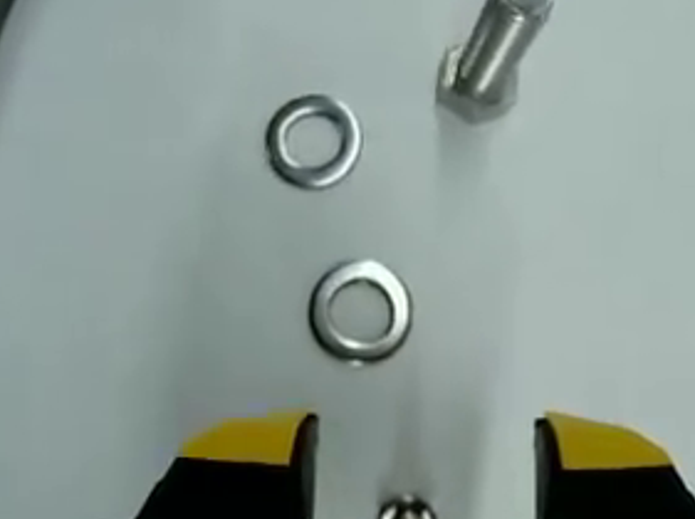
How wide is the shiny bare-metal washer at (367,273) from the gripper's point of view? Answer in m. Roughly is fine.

0.03 m

